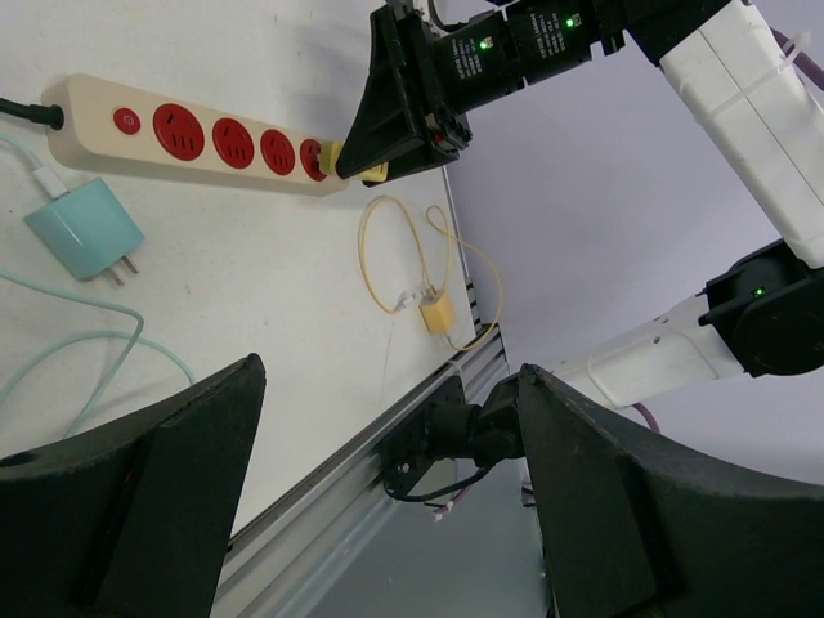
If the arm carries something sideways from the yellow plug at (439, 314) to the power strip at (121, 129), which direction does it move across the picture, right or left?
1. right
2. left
2
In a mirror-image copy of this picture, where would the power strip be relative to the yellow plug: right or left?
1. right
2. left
1
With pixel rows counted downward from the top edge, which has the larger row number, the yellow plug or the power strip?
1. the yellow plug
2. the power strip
1
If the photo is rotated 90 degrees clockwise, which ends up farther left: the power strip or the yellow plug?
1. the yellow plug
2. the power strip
1
